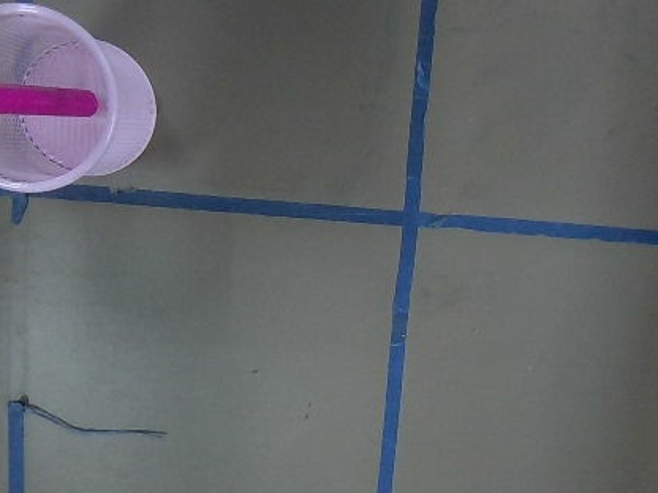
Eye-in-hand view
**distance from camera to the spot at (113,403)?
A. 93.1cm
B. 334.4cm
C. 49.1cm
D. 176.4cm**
C. 49.1cm

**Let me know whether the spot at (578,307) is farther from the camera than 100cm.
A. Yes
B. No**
B. No

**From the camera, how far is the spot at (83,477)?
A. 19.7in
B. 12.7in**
A. 19.7in

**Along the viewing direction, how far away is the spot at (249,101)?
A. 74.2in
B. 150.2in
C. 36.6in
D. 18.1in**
D. 18.1in

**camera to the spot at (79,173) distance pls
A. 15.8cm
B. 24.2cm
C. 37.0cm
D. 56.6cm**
C. 37.0cm

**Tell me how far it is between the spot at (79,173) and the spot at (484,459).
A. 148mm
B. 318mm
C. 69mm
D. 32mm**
B. 318mm

